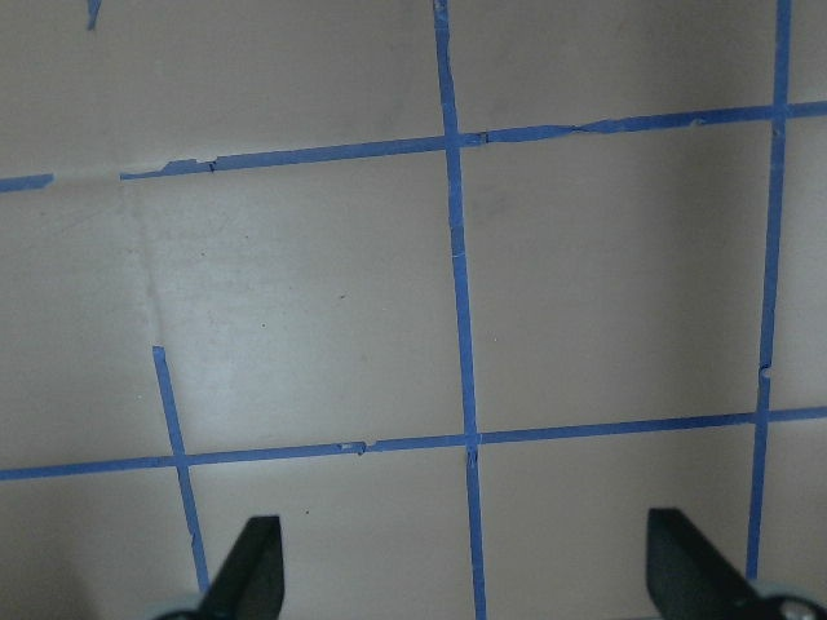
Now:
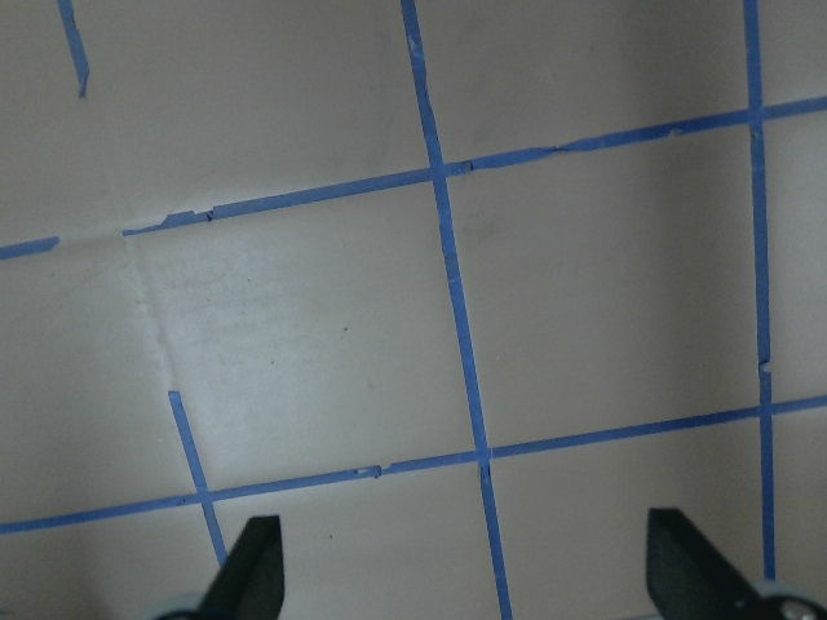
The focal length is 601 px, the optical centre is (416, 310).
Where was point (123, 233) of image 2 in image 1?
[121, 176]
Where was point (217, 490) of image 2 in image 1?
[194, 454]
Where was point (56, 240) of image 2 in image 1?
[49, 178]
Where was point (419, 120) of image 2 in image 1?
[437, 86]
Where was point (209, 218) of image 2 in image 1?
[212, 169]
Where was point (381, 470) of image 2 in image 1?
[366, 447]
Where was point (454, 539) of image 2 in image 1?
[434, 524]
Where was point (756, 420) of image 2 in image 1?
[752, 426]
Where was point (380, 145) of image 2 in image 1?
[395, 108]
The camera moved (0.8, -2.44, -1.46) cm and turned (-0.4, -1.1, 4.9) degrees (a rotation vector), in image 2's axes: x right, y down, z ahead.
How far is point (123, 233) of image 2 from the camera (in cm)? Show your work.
In image 1: (121, 176)
Lens distortion: small
With the camera's turn undone = (121, 176) rotated by (0.4, 1.1, -4.9) degrees = (124, 198)
Shift in y = 198 - 233 = -35 px
Pixels from centre = 198 - 310 = -112 px
Depth = (focal length * move down - pixels from centre * move ahead) / shift = (601 * (-2.44) - (-112) * (-1.46)) / (-35) = (-1466.44 - 163.52) / (-35) = -1629.96 / (-35) = 46.6 cm
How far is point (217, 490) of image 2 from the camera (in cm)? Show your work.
In image 1: (194, 454)
Lens distortion: small
With the camera's turn undone = (194, 454) rotated by (0.4, 1.1, -4.9) degrees = (220, 466)
Shift in y = 466 - 490 = -24 px
Pixels from centre = 466 - 310 = 156 px
Depth = (focal length * move down - pixels from centre * move ahead) / shift = (601 * (-2.44) - 156 * (-1.46)) / (-24) = (-1466.44 - (-227.76)) / (-24) = -1238.68 / (-24) = 51.6 cm
